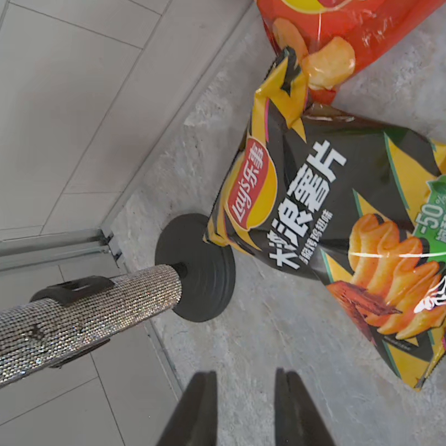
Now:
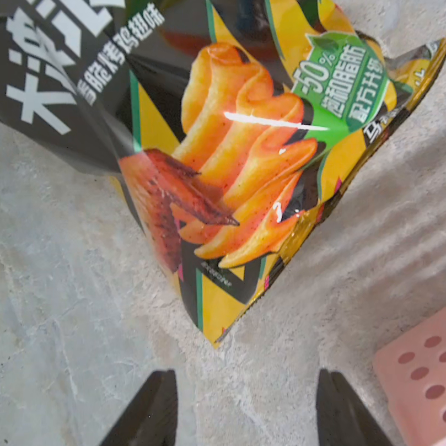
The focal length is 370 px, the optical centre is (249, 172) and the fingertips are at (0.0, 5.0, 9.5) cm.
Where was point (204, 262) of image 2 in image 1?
[385, 336]
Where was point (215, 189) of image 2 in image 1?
[379, 296]
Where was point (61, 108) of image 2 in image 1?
[293, 259]
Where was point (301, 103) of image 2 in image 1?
[420, 242]
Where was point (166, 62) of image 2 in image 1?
[336, 238]
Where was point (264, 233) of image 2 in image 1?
[422, 316]
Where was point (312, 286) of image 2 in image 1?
out of view
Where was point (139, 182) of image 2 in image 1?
[336, 296]
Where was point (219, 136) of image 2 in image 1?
[373, 269]
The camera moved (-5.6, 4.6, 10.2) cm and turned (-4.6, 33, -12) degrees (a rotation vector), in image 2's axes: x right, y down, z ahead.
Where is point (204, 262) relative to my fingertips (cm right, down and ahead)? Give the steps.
Same point in image 1: (385, 336)
Lens distortion: small
Without the rotation = (385, 336) rotated by (4.6, -33, 12) degrees = (133, 300)
Disparity in x = 133 - 204 = -71 px
Pixels from centre = 133 - 249 = -116 px
Depth = (focal length * move right - pixels from centre * move ahead) / disparity = (370 * (-5.6) - (-116) * 10.2) / (-71) = (-2072 - (-1183.2)) / (-71) = -888.8 / (-71) = 12.5 cm
Right of the camera ≈ -1.5 cm
Down from the camera ≈ 2.8 cm
From the fingertips = (right, down, depth) - fingertips = (-1.5, 2.8, 12.5) - (0.0, 5.0, 9.5) = (-1.5, -2.2, 3.0) cm
Would the fingertips close on that exact spot? no
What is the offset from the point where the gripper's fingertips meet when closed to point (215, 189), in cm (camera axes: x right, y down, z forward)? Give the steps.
Same point in image 1: (379, 296)
Lens distortion: small
Without the rotation = (379, 296) rotated by (4.6, -33, 12) degrees = (135, 263)
Disparity in x = 135 - 215 = -80 px
Pixels from centre = 135 - 249 = -114 px
Depth = (focal length * move right - pixels from centre * move ahead) / disparity = (370 * (-5.6) - (-114) * 10.2) / (-80) = (-2072 - (-1162.8)) / (-80) = -909.2 / (-80) = 11.4 cm
Right of the camera = (x - centre x) * depth / focal length = (215 - 249) * 11.4 / 370 = -1.0 cm
Down from the camera = (y - centre y) * depth / focal length = (189 - 172) * 11.4 / 370 = 0.5 cm
From the fingertips = (right, down, depth) - fingertips = (-1.0, 0.5, 11.4) - (0.0, 5.0, 9.5) = (-1.0, -4.5, 1.9) cm
Would the fingertips close on that exact spot? no
